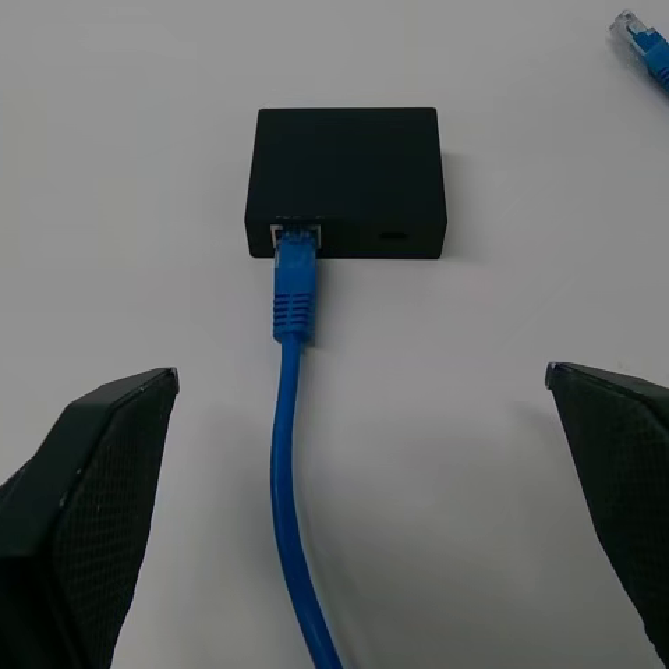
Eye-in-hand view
I'm about to grab the small black box at [353, 174]. How wide is it? In mm, please. 51 mm
Say the depth of the small black box at [353, 174]. In mm, please. 149 mm
